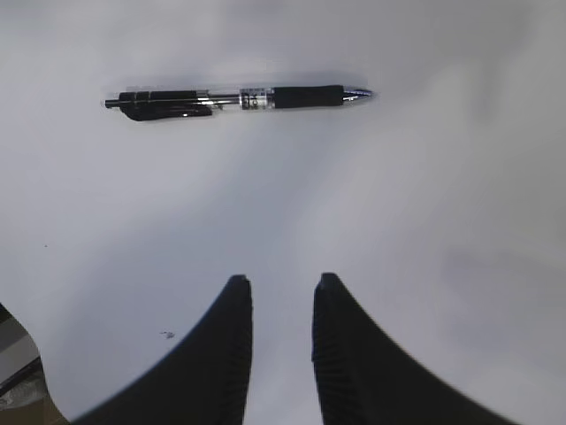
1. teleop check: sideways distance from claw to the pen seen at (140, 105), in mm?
Left: 74 millimeters.
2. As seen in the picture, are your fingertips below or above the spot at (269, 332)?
Above.
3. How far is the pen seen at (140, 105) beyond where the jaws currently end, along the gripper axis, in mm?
~138 millimeters.
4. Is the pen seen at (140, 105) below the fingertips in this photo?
No.
